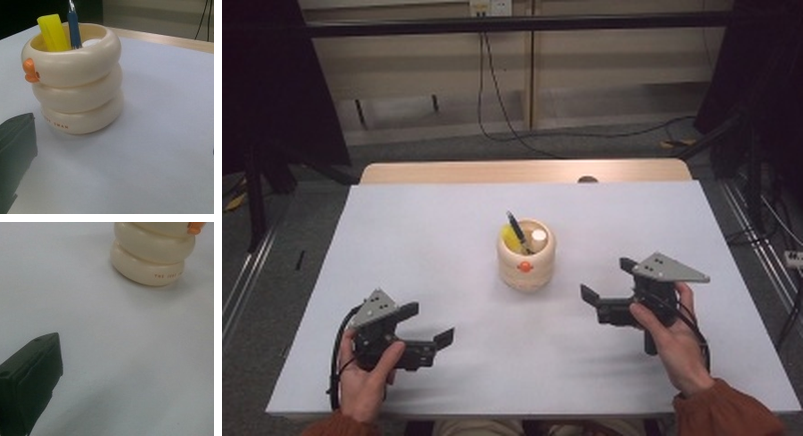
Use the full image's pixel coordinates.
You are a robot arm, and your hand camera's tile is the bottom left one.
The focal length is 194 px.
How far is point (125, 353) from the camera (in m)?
0.173
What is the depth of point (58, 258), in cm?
25.0
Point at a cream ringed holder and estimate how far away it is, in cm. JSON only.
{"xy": [152, 250], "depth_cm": 21.0}
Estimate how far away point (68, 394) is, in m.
0.138
